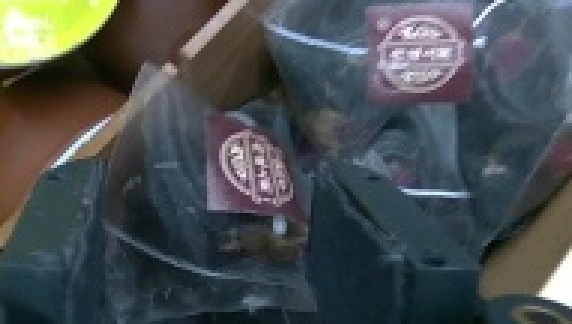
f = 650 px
Prompt: Quick one: the spot at pixel (133, 121) nearer the lens than the spot at pixel (528, 10)?
Response: yes

Prompt: Please tell me the depth of the spot at pixel (22, 133) as seen from the camera. Measure in cm. Number only.
Response: 12.5

Prompt: Of the spot at pixel (7, 211) and the spot at pixel (435, 319), which lies nearer to the camera?
Response: spot at pixel (435, 319)

Prompt: Give the 3D distance separating the spot at pixel (435, 319) and the spot at pixel (22, 133). Measure in cm. Number only.
Response: 9.0

Prompt: Depth to the spot at pixel (70, 40), please. Measure in cm. Number only.
Response: 11.4

Prompt: Using depth, how far is the spot at pixel (7, 211) from the spot at pixel (169, 241)? Measure in cm. Number only.
Response: 3.5

Prompt: What's the as-the-crow-flies distance from the spot at pixel (133, 121) to the spot at pixel (70, 40)? Measure in cm. Number only.
Response: 2.1

Prompt: How far does the camera sit from the spot at pixel (169, 241)? Measure in cm. Number only.
Response: 11.6

